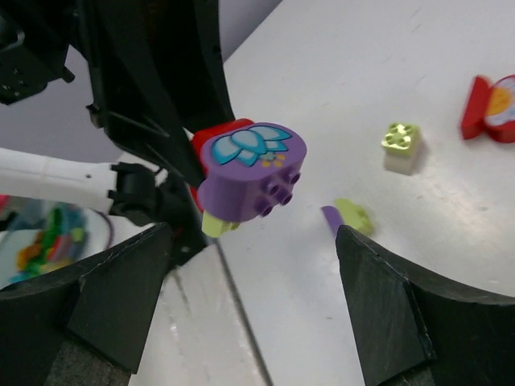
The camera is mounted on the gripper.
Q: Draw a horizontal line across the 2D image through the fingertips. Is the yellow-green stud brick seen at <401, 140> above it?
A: Yes.
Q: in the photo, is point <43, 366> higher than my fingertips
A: No.
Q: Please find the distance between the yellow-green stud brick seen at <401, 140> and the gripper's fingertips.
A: The gap is 10.7 inches.
